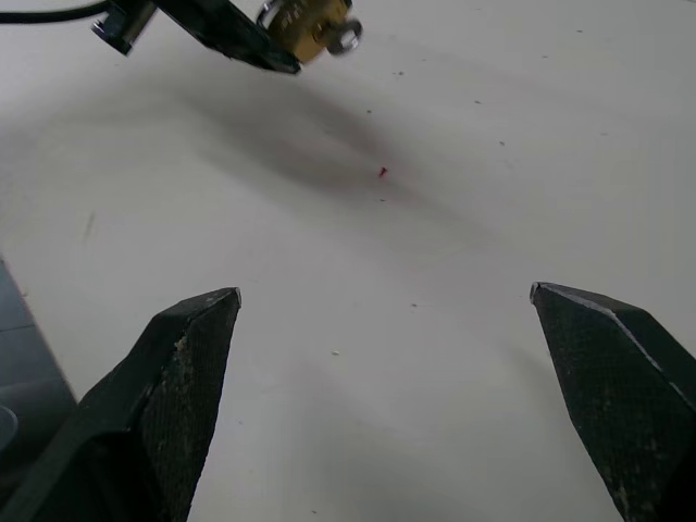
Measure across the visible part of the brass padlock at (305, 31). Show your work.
Real size ≈ 3.9 cm
Edges: (268, 31), (361, 31)
Apparent size = 361 - 268 = 93 px
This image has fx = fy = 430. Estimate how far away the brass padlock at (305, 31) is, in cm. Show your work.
Depth = focal length * real size / apparent size = 430 * 3.9 / 93 = 18.0 cm
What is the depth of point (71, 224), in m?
0.22
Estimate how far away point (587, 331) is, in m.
0.08
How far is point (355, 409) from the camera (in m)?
0.13
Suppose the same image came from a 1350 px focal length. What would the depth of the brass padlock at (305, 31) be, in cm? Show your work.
Depth = focal length * real size / apparent size = 1350 * 3.9 / 93 = 56.6 cm
